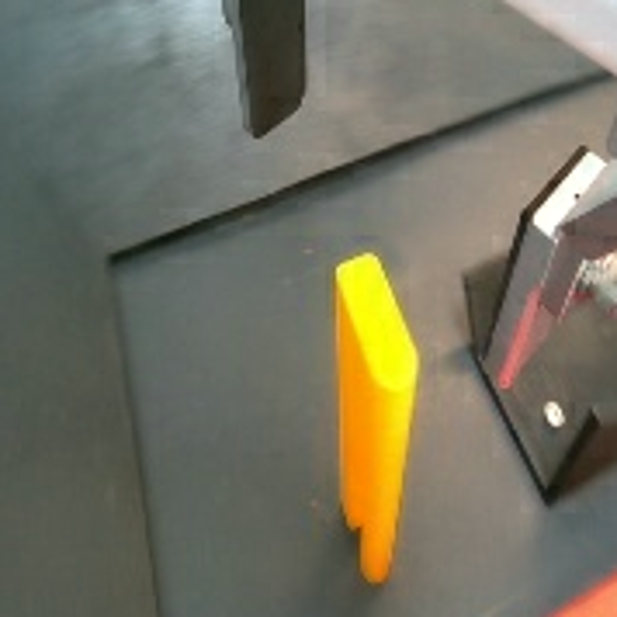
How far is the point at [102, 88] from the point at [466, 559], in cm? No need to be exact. 32cm
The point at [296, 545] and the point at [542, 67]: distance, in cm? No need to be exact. 35cm
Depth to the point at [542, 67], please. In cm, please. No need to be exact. 44cm
